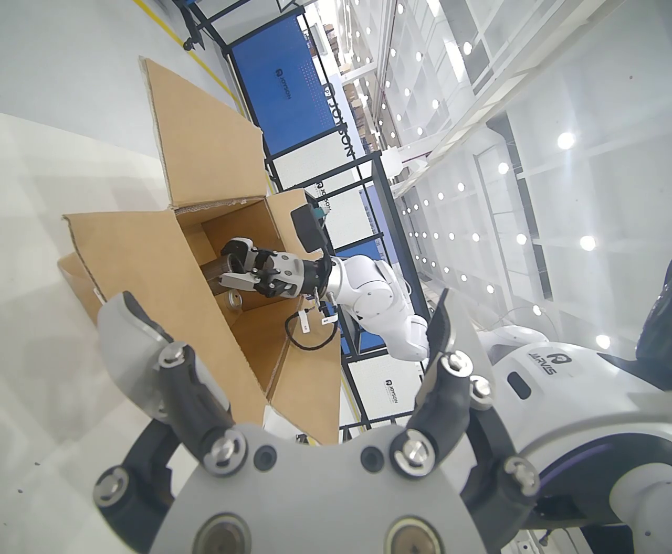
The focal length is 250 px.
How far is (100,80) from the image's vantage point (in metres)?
1.057

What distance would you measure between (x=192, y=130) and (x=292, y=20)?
3.587m

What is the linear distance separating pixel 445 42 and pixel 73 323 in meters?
5.335

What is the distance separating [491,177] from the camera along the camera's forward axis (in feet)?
14.353

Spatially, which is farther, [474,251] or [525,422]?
[474,251]

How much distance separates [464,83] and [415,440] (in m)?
5.317

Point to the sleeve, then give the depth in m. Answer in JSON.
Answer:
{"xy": [214, 270], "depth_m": 0.355}

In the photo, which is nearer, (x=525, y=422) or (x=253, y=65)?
(x=525, y=422)

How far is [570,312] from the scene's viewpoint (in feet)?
12.740

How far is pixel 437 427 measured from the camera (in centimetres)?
6.4

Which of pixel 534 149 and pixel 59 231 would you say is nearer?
pixel 59 231

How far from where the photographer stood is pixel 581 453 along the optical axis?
0.986 feet

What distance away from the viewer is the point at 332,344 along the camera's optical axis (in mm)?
524

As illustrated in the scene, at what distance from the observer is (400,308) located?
1.382ft

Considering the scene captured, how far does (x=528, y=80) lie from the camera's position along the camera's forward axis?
3.166 metres

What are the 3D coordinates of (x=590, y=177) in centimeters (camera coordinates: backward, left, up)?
(-302.6, -354.9, 137.7)

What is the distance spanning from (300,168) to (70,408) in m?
3.173

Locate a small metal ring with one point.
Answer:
(232, 299)

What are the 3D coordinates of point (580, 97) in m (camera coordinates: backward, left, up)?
(-2.735, -3.195, 2.271)
